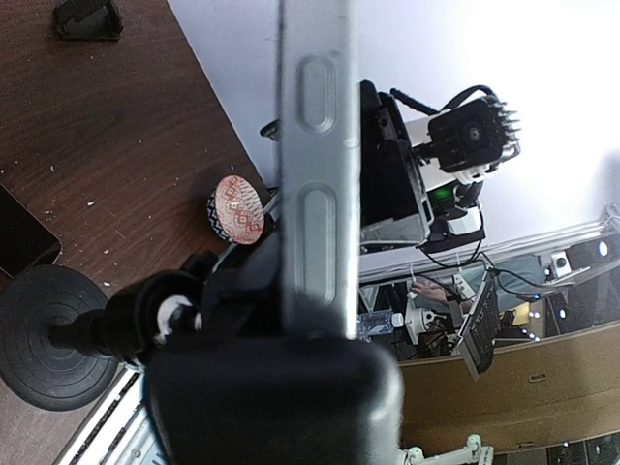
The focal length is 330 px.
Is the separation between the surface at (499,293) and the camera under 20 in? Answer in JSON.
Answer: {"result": false}
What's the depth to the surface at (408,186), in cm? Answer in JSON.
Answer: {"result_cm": 20.1}
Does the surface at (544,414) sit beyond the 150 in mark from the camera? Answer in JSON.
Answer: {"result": false}
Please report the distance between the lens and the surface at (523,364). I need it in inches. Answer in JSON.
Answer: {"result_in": 87.9}
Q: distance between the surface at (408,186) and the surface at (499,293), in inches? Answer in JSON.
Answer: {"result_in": 25.4}
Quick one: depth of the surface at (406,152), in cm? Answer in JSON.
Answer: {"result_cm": 20.7}
